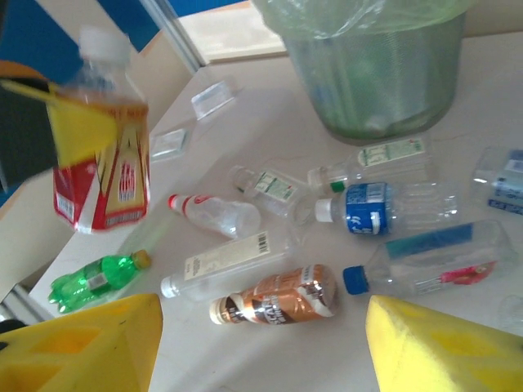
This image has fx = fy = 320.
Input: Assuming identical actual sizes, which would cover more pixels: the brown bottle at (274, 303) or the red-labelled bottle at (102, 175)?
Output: The red-labelled bottle
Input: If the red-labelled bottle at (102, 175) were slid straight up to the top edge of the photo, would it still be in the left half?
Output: Yes
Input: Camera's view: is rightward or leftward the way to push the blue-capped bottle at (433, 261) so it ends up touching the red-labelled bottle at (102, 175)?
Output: Leftward
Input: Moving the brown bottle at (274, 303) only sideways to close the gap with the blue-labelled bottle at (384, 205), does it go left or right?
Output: Right
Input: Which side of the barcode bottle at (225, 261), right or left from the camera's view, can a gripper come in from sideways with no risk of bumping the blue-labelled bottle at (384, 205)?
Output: Left
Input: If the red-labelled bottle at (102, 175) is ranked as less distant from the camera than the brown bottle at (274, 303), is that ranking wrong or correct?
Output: Correct
